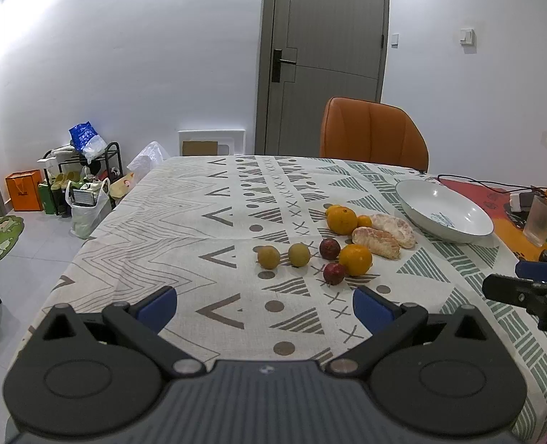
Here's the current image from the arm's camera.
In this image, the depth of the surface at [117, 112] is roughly 154.7 centimetres.
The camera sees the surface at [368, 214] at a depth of 42.1 centimetres.
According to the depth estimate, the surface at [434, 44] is 102.5 centimetres from the camera.
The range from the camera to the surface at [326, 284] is 28.4 centimetres.
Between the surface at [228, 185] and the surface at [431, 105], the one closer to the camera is the surface at [228, 185].
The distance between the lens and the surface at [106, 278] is 25.1 centimetres.
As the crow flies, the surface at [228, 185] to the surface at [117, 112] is 163.7 centimetres.
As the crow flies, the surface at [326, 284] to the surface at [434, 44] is 153.3 centimetres.
